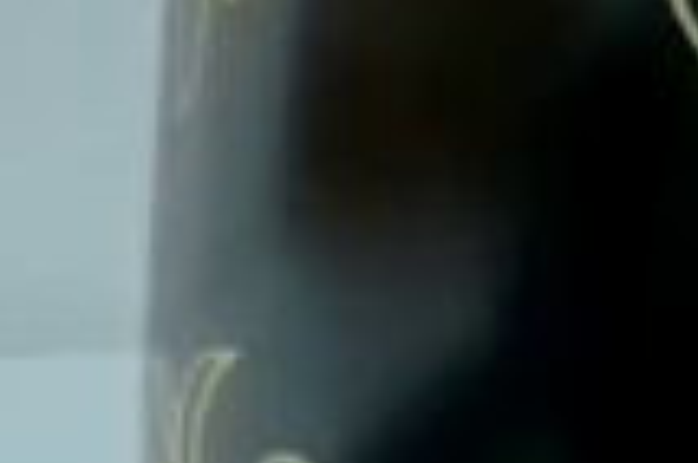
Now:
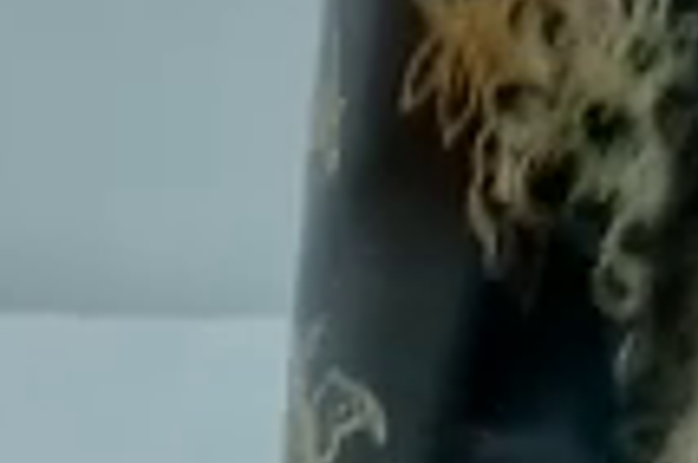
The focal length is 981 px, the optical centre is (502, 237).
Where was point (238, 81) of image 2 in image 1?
out of view
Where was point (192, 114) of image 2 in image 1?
out of view
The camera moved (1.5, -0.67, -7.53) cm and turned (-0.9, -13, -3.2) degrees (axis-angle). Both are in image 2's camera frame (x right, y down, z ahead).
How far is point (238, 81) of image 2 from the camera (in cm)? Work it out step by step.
Same point in image 1: out of view, so can't triangulate
Depth ~ 56.9 cm
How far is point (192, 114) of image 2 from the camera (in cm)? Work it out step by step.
Same point in image 1: out of view, so can't triangulate
Depth ~ 55.8 cm
